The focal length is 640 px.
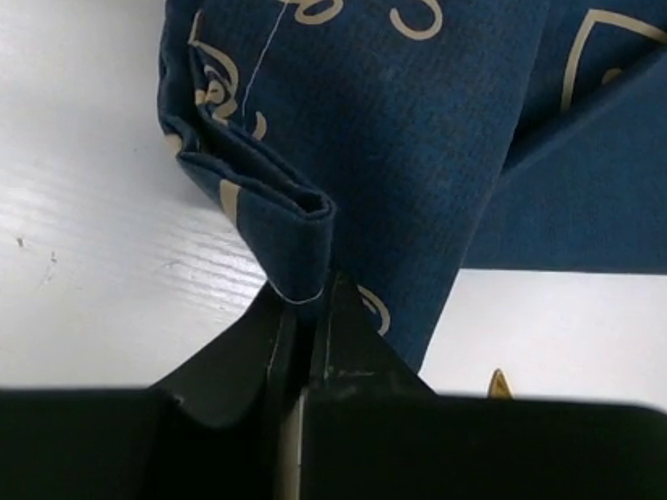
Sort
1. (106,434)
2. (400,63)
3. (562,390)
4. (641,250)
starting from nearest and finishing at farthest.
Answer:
(106,434)
(400,63)
(641,250)
(562,390)

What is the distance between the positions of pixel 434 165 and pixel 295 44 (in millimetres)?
50

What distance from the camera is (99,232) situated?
0.689 feet

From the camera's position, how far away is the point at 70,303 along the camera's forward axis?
0.22 meters

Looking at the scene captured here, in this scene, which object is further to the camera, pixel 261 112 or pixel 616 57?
pixel 616 57

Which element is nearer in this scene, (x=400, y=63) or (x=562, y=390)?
(x=400, y=63)

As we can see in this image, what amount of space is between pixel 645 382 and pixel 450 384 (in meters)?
0.15

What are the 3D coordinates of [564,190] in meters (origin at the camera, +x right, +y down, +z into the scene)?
(0.097, -0.025, 0.266)

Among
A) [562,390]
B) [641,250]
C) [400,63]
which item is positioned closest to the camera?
[400,63]

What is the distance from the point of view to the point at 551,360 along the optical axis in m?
0.34

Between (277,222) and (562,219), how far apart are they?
188 mm

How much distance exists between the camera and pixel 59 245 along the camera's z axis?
20.7cm

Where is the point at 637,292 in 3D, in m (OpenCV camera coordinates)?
(0.160, 0.022, 0.336)

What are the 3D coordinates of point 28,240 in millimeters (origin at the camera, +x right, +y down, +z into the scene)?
(-97, -3, 203)

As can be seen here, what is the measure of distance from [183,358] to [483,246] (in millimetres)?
128

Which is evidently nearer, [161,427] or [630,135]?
[161,427]

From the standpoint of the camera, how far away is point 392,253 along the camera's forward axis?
0.580ft

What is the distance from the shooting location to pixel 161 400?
0.04 m

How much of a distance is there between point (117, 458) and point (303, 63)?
0.479 ft

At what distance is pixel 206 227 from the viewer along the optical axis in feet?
0.73

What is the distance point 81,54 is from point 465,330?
203 mm

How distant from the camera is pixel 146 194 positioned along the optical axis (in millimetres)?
209

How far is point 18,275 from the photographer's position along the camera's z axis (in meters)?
0.21
